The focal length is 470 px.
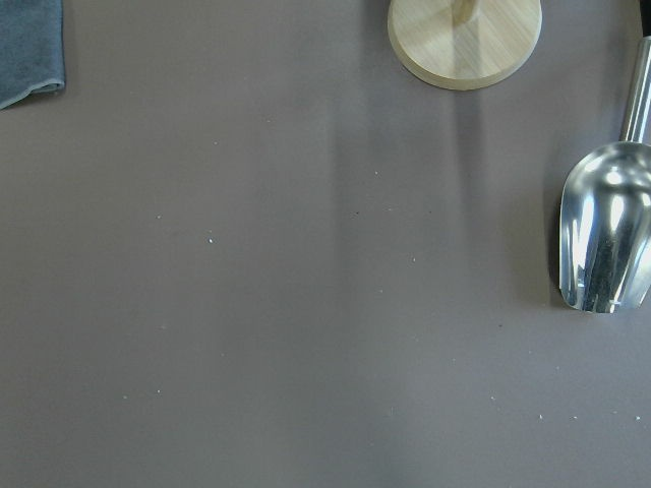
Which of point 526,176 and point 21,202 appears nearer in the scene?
point 526,176

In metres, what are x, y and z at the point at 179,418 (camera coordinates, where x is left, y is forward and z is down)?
(0.140, 0.447, 0.167)

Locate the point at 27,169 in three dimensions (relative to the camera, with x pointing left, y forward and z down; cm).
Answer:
(32.4, 50.8, -7.9)

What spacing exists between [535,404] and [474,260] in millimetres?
136

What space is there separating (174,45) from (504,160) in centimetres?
36.8

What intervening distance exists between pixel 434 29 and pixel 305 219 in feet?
0.751

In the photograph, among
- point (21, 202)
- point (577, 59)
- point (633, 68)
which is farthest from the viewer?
point (21, 202)

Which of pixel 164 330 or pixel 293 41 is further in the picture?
pixel 293 41

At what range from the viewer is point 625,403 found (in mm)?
406

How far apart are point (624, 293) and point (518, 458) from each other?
0.560 feet

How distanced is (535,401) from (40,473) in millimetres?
472

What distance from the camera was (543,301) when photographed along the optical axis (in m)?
0.427

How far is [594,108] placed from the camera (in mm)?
450

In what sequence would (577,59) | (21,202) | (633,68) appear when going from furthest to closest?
(21,202), (577,59), (633,68)

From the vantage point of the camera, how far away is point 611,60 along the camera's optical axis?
0.455 metres

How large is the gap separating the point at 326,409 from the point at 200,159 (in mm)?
278

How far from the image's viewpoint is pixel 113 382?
0.460 meters

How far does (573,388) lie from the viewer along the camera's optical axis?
0.413 m

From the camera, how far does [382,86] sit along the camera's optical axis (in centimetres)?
47.8

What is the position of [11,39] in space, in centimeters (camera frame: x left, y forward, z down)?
(35.6, 52.7, -23.0)

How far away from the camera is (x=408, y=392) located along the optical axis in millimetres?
428

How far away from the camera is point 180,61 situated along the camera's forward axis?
50.9 centimetres

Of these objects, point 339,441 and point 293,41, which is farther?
point 293,41
